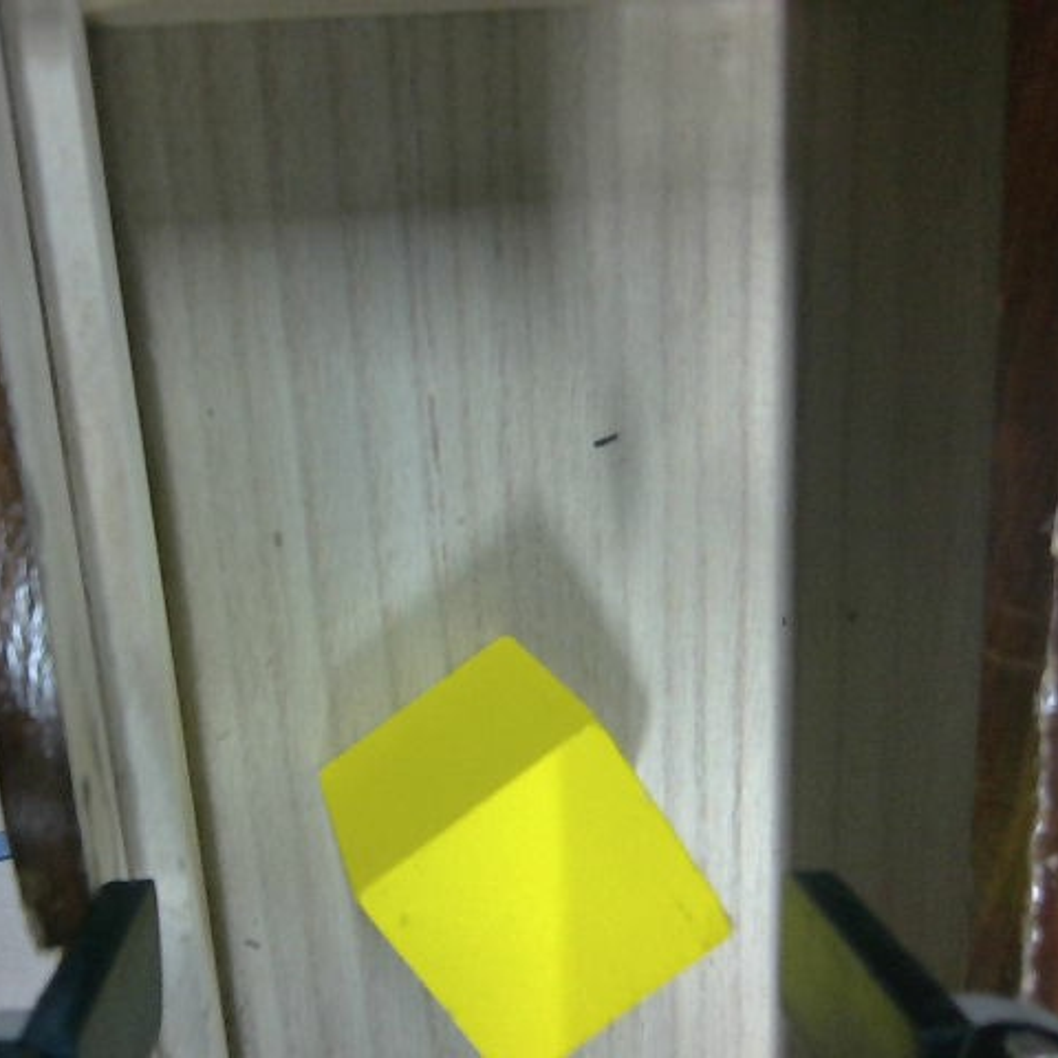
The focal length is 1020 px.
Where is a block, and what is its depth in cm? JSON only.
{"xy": [510, 849], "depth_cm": 16.7}
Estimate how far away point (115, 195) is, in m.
0.180
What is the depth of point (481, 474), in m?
0.205
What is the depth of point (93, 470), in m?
0.154
